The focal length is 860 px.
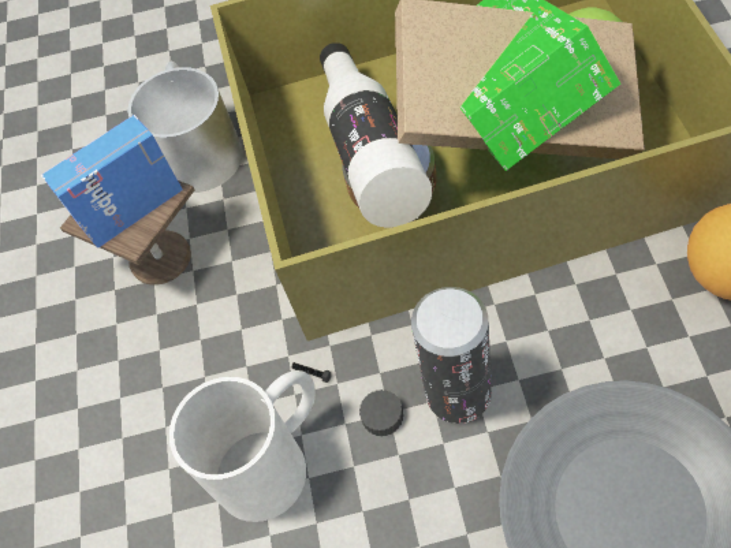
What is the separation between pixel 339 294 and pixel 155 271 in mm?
197

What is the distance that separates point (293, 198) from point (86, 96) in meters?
0.278

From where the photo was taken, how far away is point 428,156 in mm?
774

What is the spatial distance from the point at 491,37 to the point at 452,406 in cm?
30.2

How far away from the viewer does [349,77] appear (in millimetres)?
763

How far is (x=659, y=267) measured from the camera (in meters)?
0.726

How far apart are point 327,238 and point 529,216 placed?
0.203 metres

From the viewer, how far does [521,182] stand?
2.585 ft

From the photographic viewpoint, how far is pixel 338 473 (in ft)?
2.216

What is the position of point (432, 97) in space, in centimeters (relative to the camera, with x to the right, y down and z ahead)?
(5.3, -14.0, 67.5)

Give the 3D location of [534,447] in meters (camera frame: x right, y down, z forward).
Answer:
(0.129, 0.132, 0.647)

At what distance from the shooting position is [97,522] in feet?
2.244

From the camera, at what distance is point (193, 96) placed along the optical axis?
0.839 m

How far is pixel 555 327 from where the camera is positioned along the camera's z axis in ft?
2.335
